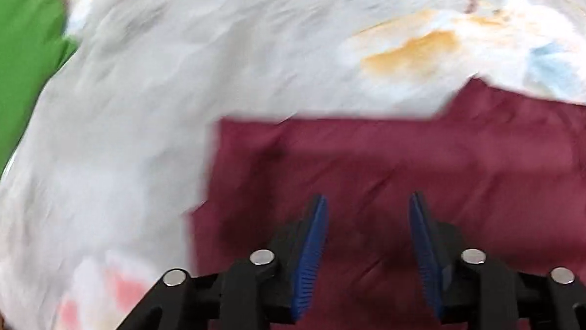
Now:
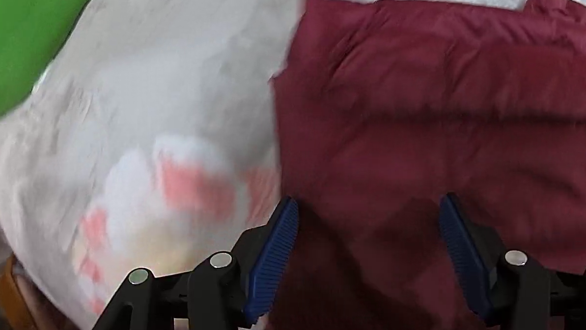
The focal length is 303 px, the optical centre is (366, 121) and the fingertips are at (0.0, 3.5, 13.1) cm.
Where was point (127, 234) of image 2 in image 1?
[95, 326]
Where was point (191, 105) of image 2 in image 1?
[129, 223]
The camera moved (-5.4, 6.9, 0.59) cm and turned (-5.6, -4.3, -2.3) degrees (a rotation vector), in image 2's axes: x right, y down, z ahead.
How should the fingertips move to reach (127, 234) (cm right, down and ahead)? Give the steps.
Match in image 1: (95, 326)
Lens distortion: too large to triangulate
Depth ≈ 15.5 cm
Right of the camera ≈ -17.1 cm
Down from the camera ≈ 8.1 cm
Offset = (right, down, depth) - fingertips = (-17.1, 8.1, 15.5) - (0.0, 3.5, 13.1) = (-17.1, 4.6, 2.4) cm
If I closed now, would that point be between the fingertips? no
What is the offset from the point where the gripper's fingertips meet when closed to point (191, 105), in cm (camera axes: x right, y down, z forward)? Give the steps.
Match in image 1: (129, 223)
Lens distortion: too large to triangulate
Depth ≈ 19.7 cm
Right of the camera ≈ -12.9 cm
Down from the camera ≈ -1.2 cm
Offset = (right, down, depth) - fingertips = (-12.9, -1.2, 19.7) - (0.0, 3.5, 13.1) = (-12.9, -4.7, 6.6) cm
If I closed now, would that point be between the fingertips? no
